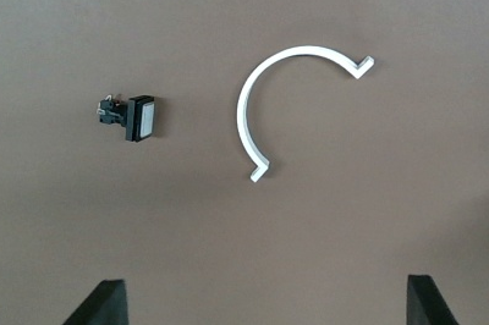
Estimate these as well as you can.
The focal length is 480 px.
From the fingertips, how would one move along the gripper's axes to arrive at the white curved clip at (360, 69) in centimeters? Roughly is fine. Don't use digits.
right by eight centimetres; up by seven centimetres; forward by thirty-eight centimetres
